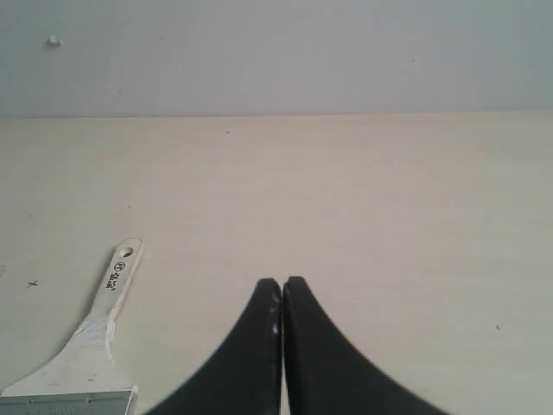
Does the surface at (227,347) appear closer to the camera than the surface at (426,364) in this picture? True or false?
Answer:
true
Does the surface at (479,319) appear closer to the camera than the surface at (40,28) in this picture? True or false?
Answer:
true
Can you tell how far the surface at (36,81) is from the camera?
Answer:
698 mm
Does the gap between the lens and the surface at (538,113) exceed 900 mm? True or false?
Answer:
false
